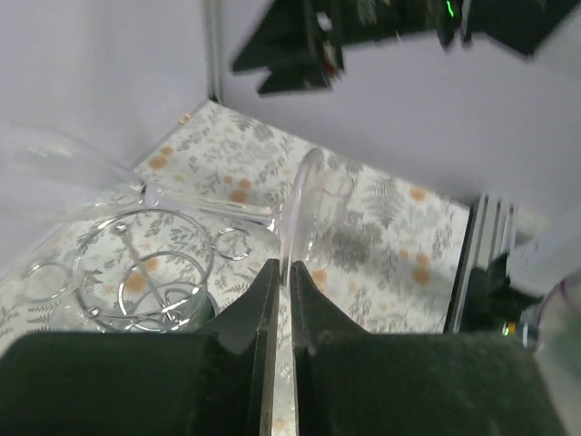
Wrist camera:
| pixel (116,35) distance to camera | 610 mm. |
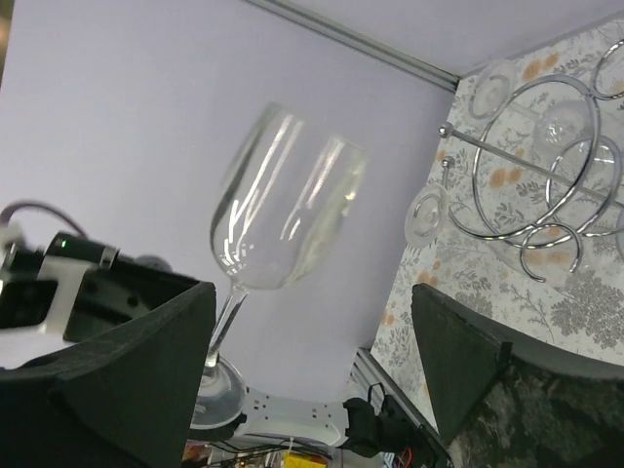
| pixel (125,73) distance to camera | 794 mm. |
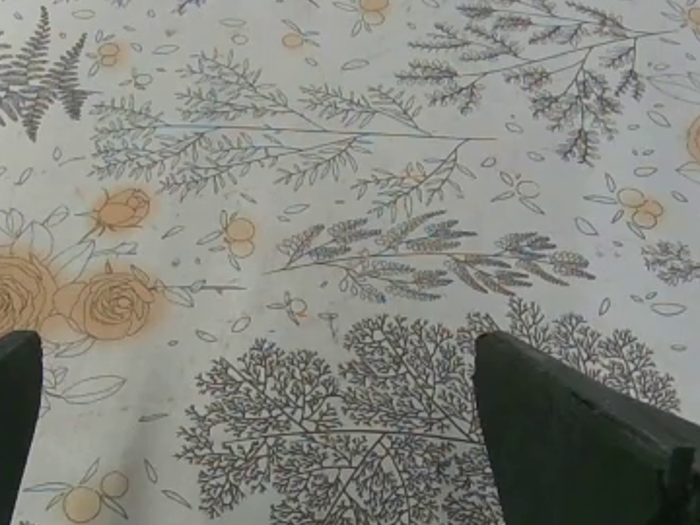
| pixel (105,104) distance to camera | 299 mm. |
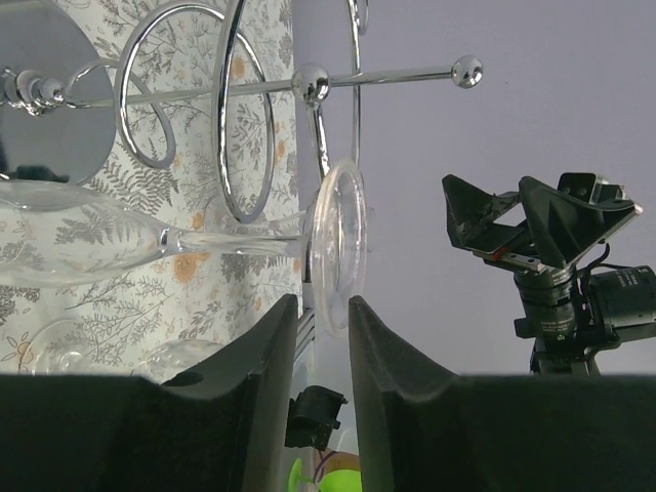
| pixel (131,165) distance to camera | 387 mm. |
